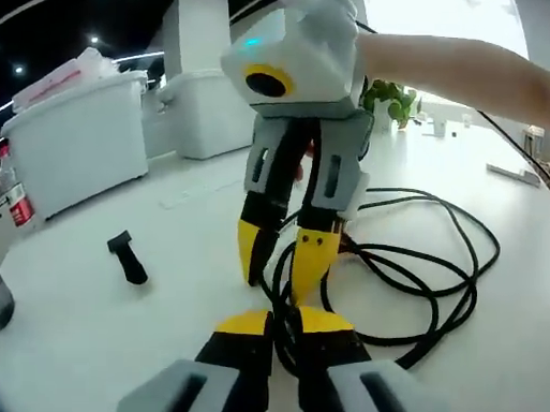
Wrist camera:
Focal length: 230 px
1. How far does point [188, 76] lie from the point of view of this shot (cm)?
46
2. How far does point [121, 239] lie from the point of view of this shot (cm)?
25
3. How far does point [225, 106] lie from the point of view of this shot (cm)?
57
4. How far does point [189, 204] lie from the point of view of this shot (cm)?
33
